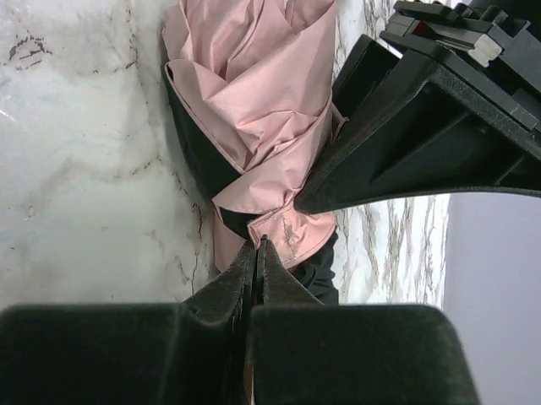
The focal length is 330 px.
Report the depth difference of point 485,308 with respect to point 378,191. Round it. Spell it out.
Thirty-eight centimetres
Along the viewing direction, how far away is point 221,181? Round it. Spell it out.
Fifteen centimetres
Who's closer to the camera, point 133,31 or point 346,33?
Point 133,31
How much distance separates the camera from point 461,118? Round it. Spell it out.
Twelve centimetres
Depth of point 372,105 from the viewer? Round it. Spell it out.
Thirteen centimetres
